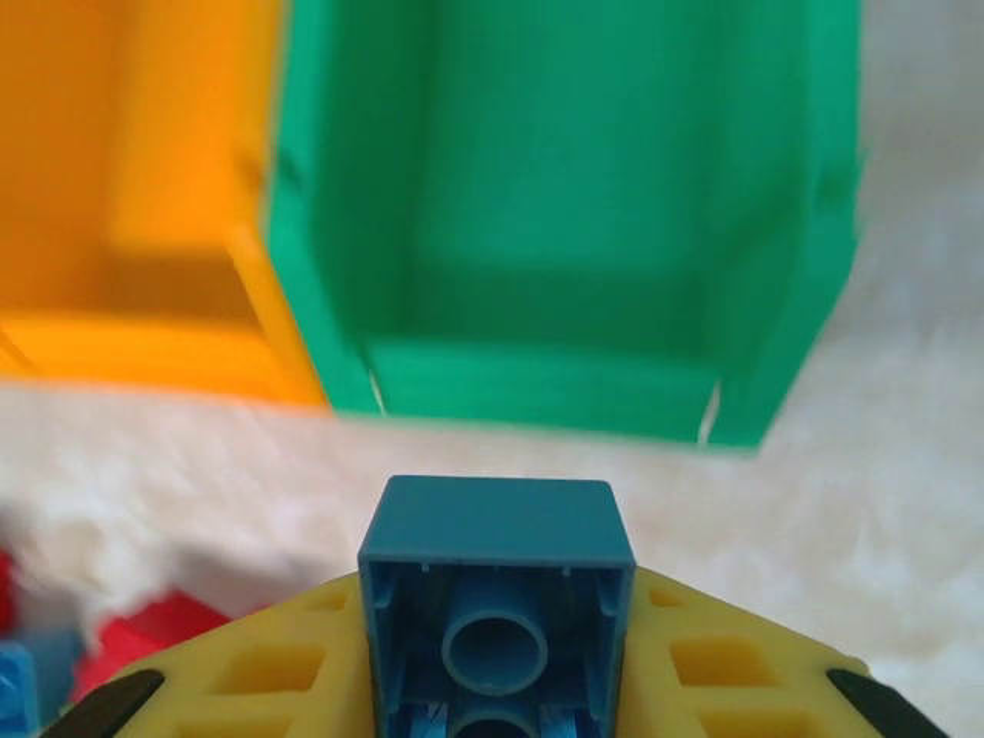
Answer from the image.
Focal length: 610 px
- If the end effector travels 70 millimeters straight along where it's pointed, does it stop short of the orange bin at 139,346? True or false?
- true
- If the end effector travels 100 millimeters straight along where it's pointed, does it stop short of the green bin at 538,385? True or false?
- false
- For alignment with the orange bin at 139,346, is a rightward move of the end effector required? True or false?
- false
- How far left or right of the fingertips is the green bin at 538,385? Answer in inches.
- right: 0.5 inches
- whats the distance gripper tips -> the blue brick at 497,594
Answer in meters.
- 0.023 meters
